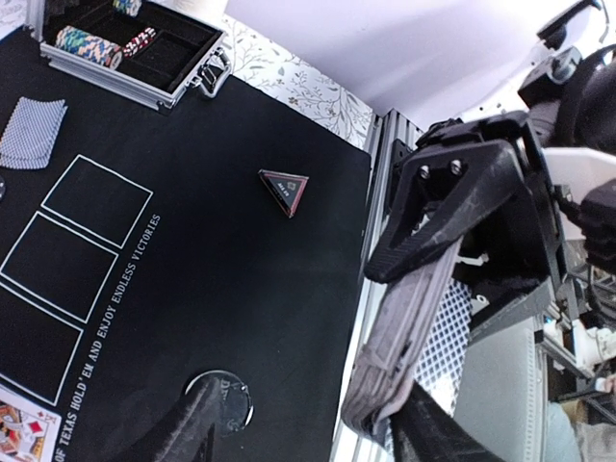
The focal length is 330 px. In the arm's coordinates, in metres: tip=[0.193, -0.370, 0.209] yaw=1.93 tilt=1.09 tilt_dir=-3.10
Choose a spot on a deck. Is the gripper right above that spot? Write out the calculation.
Deck: pixel (409, 337)
Where the gripper would land: (187, 396)
Offset right in the picture ~ 0.021 m
Offset up in the picture ~ 0.014 m
Picture right, in the arm's axes = (cos(yaw), sin(yaw)) = (cos(1.93), sin(1.93)) = (-0.352, 0.936)
Picture up, in the arm's axes = (-sin(yaw), cos(yaw)) = (-0.936, -0.352)
Move = offset right * picture right + offset up * picture up = 0.021 * (-0.352, 0.936) + 0.014 * (-0.936, -0.352) = (-0.020, 0.015) m
New position = tip + move = (0.193, -0.370) + (-0.020, 0.015) = (0.173, -0.355) m
Length of the move = sqrt((-0.020)**2 + 0.015**2) = 0.025 m
Lined up (within 0.02 m)? 0.025 >= 0.02, so no
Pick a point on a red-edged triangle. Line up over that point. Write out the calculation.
Red-edged triangle: pixel (284, 189)
Where the gripper would land: (187, 396)
Offset right in the picture ~ 0.081 m
Offset up in the picture ~ 0.242 m
Picture right, in the arm's axes = (cos(yaw), sin(yaw)) = (cos(1.93), sin(1.93)) = (-0.352, 0.936)
Picture up, in the arm's axes = (-sin(yaw), cos(yaw)) = (-0.936, -0.352)
Move = offset right * picture right + offset up * picture up = 0.081 * (-0.352, 0.936) + 0.242 * (-0.936, -0.352) = (-0.255, -0.009) m
New position = tip + move = (0.193, -0.370) + (-0.255, -0.009) = (-0.062, -0.379) m
Length of the move = sqrt((-0.255)**2 + (-0.009)**2) = 0.255 m
Lined up before moving (within 0.02 m)? 0.255 >= 0.02, so no
